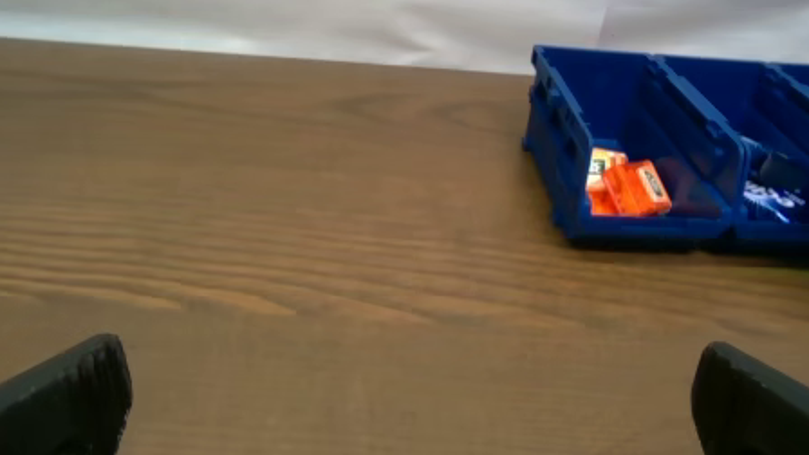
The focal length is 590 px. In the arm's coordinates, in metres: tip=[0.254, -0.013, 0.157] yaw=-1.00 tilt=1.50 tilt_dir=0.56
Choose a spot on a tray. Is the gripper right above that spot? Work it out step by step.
Tray: pixel (558, 143)
Where the gripper would land: below the image
Error right in the image ~ 0.103 m
Error up in the image ~ 0.295 m
Image right, in the arm's axes = (cos(yaw), sin(yaw)) = (cos(-1.00), sin(-1.00)) = (0.540, -0.841)
Image up, in the arm's axes = (-sin(yaw), cos(yaw)) = (0.841, 0.540)
Move = error right * image right + error up * image up = 0.103 * (0.540, -0.841) + 0.295 * (0.841, 0.540) = (0.304, 0.073) m
Target = tip + move = (0.254, -0.013) + (0.304, 0.073) = (0.558, 0.060) m
Distance to move = sqrt(0.304**2 + 0.073**2) = 0.313 m
Lined up (within 0.02 m)? 0.313 >= 0.02, so no
